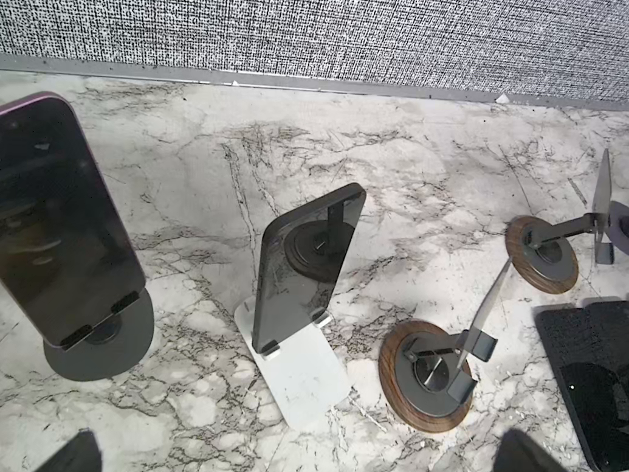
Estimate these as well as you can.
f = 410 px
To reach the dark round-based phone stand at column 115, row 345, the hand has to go left.
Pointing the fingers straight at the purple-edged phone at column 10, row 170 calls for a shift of 14.3cm to the left and 1.7cm up.
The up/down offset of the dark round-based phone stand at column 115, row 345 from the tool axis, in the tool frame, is 14.5cm down.
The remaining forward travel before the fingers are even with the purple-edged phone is 13.5cm.
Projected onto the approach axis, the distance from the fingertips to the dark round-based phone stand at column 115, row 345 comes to 19.5cm.
